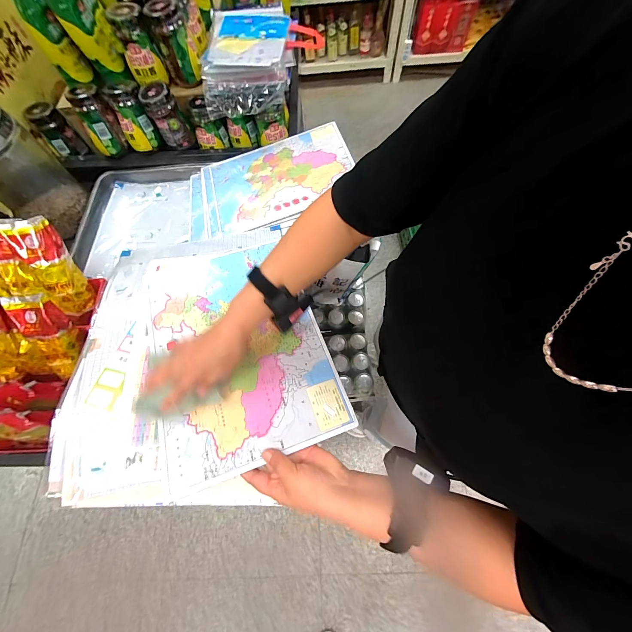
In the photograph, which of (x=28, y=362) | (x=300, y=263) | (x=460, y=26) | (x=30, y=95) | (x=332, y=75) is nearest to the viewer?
(x=300, y=263)

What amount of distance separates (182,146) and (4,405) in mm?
726

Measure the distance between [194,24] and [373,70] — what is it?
1666 millimetres

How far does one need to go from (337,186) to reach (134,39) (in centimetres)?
71.8

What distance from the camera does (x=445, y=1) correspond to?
159.2 cm

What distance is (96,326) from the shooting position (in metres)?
0.473

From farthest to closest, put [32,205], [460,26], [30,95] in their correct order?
1. [460,26]
2. [30,95]
3. [32,205]

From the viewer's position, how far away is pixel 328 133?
0.747m

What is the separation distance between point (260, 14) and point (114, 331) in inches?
34.51

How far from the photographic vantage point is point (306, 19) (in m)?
1.682

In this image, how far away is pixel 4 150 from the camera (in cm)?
59.0

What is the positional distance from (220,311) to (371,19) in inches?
87.41

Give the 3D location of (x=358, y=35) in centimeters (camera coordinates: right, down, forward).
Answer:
(26.8, -176.2, 178.1)

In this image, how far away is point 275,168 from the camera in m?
0.738

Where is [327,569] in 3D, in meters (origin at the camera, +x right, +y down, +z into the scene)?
(0.043, 0.952, 1.065)

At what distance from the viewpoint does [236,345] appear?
15.35 inches

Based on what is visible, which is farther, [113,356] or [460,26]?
[460,26]

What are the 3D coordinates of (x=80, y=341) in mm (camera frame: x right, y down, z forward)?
(-412, 46, 497)

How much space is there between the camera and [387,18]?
5.567 feet

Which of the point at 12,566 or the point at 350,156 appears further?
the point at 12,566

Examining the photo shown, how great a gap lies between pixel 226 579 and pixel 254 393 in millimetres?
1098

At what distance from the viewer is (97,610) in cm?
98.3

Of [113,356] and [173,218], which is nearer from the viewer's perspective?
[113,356]
